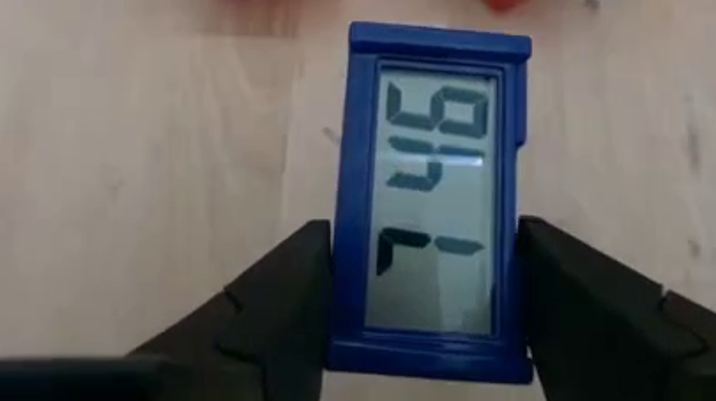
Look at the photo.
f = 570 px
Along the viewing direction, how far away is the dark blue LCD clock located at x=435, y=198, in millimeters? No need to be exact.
101 millimeters.
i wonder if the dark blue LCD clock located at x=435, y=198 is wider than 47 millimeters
No.
